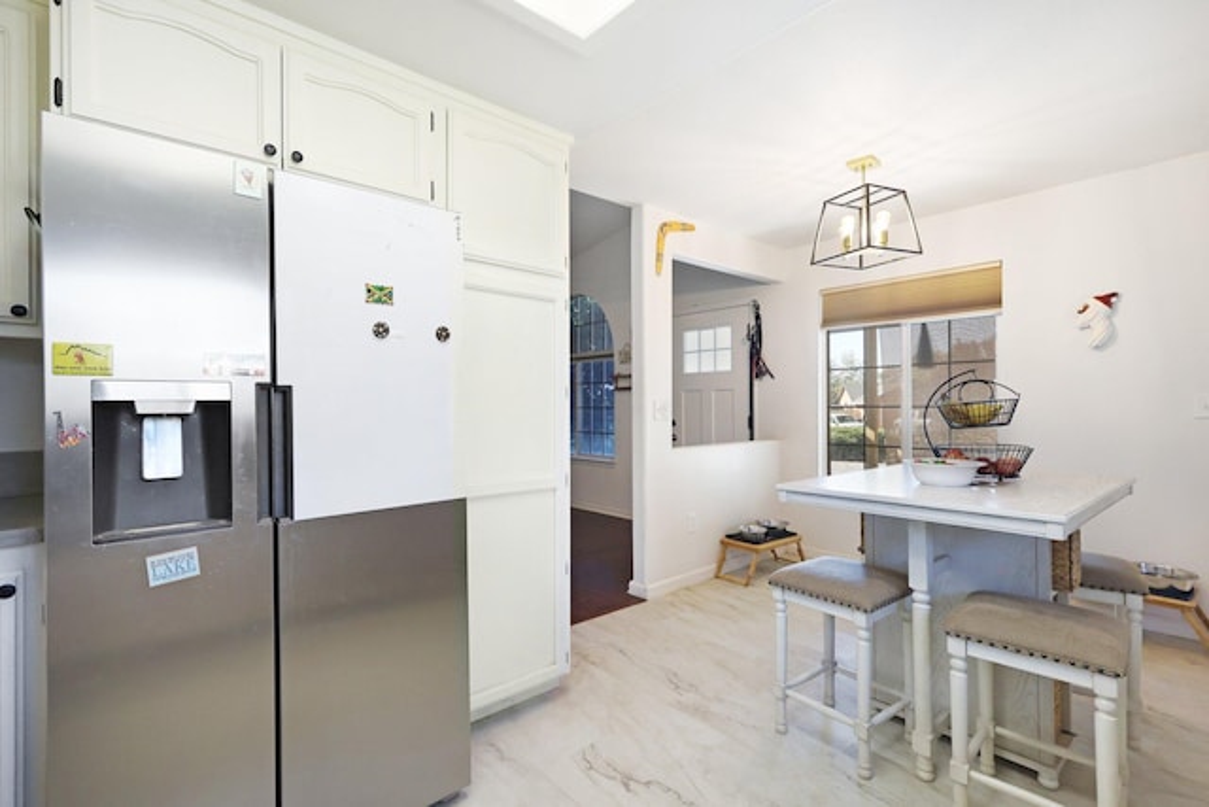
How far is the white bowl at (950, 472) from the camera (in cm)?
196.4
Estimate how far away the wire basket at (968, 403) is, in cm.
213.1
